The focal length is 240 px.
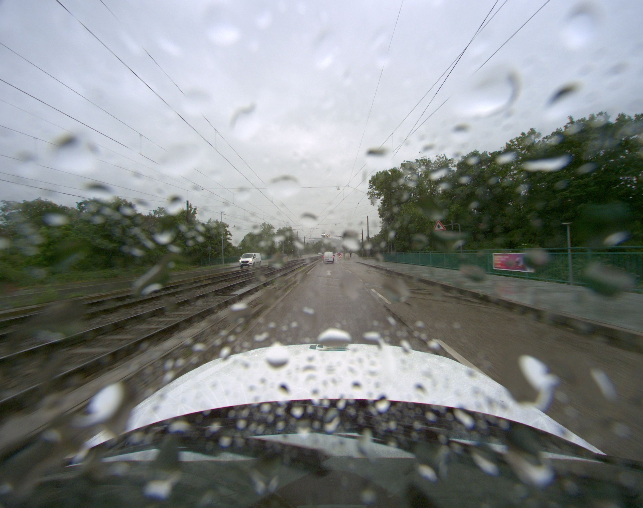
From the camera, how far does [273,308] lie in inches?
266

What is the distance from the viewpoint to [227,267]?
32715 millimetres

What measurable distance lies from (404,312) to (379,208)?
42.3 metres

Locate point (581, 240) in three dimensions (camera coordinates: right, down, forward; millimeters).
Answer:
(25577, -1215, 24108)

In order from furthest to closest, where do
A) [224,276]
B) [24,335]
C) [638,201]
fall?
1. [638,201]
2. [224,276]
3. [24,335]

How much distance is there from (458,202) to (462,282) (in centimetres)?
3250

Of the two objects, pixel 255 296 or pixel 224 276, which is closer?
pixel 255 296

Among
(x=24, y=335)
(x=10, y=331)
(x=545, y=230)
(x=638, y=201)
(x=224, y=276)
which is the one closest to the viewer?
(x=24, y=335)

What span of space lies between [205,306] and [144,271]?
18.6m

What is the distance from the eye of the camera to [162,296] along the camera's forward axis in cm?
934

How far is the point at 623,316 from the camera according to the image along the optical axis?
184 inches

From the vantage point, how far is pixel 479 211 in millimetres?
36876

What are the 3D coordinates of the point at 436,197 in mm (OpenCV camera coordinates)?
(16209, -8018, 35280)

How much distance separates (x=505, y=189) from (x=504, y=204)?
2.71 m

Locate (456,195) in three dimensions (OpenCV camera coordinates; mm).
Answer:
(21452, -9275, 39588)

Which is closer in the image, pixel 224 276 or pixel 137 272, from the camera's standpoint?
pixel 224 276

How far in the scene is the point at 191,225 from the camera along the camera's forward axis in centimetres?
4147

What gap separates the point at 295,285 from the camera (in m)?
11.5

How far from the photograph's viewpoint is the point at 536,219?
26628 millimetres

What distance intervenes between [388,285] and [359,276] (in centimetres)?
408

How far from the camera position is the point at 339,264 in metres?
52.3

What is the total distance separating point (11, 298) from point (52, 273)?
392 inches

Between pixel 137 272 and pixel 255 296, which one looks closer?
pixel 255 296
